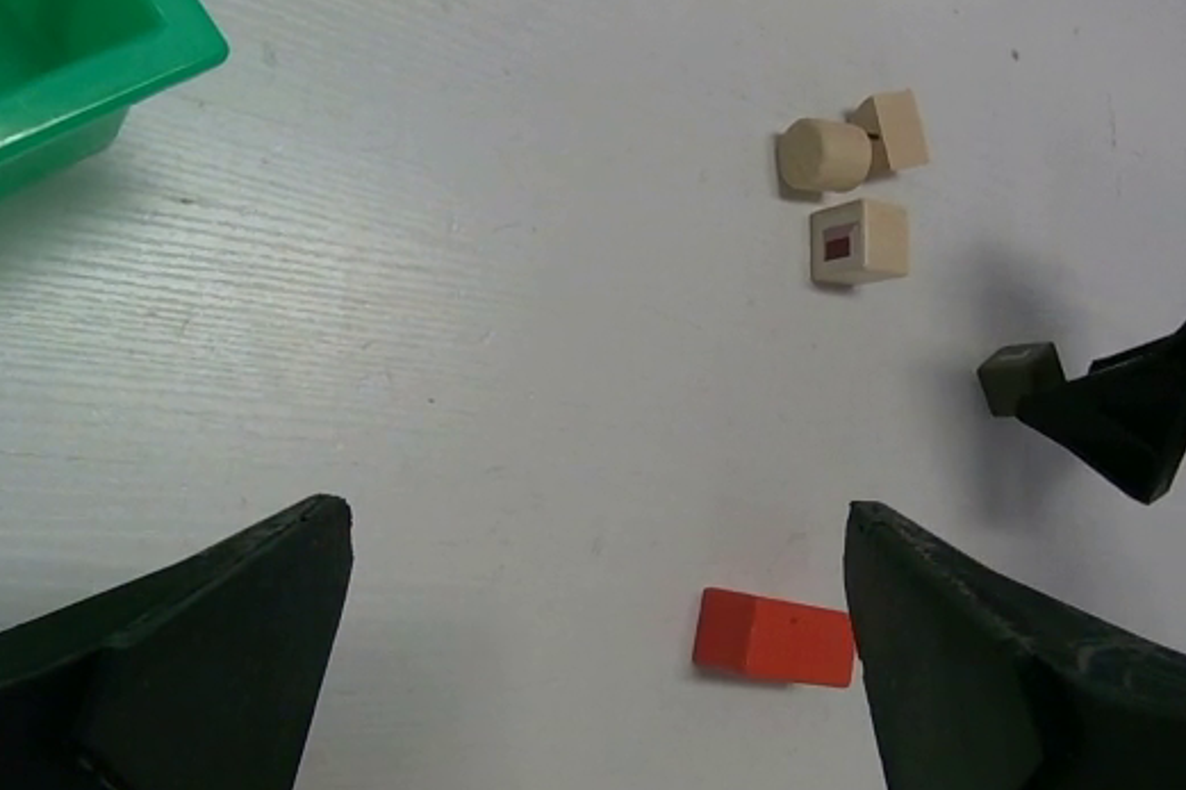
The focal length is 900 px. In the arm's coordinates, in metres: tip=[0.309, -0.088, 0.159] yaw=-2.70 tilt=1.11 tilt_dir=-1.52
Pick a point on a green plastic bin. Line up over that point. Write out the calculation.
Green plastic bin: at (58, 17)
Spot straight below the gripper: (312, 510)
Error right in the image ~ -0.074 m
Error up in the image ~ 0.115 m
Image right, in the arm's axes = (cos(yaw), sin(yaw)) = (cos(-2.70), sin(-2.70)) = (-0.904, -0.427)
Image up, in the arm's axes = (-sin(yaw), cos(yaw)) = (0.427, -0.904)
Move = error right * image right + error up * image up = -0.074 * (-0.904, -0.427) + 0.115 * (0.427, -0.904) = (0.116, -0.072) m
Goal = tip + move = (0.309, -0.088) + (0.116, -0.072) = (0.425, -0.160) m
Distance to move = sqrt(0.116**2 + (-0.072)**2) = 0.137 m
Lined up already (within 0.02 m)? 0.137 >= 0.02, so no
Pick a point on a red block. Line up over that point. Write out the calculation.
Red block: at (750, 636)
Spot straight below the gripper: (312, 510)
Error right in the image ~ 0.152 m
Error up in the image ~ -0.045 m
Image right, in the arm's axes = (cos(yaw), sin(yaw)) = (cos(-2.70), sin(-2.70)) = (-0.904, -0.427)
Image up, in the arm's axes = (-sin(yaw), cos(yaw)) = (0.427, -0.904)
Move = error right * image right + error up * image up = 0.152 * (-0.904, -0.427) + (-0.045) * (0.427, -0.904) = (-0.157, -0.024) m
Goal = tip + move = (0.309, -0.088) + (-0.157, -0.024) = (0.152, -0.112) m
Distance to move = sqrt((-0.157)**2 + (-0.024)**2) = 0.159 m
Lined up already (within 0.02 m)? 0.159 >= 0.02, so no
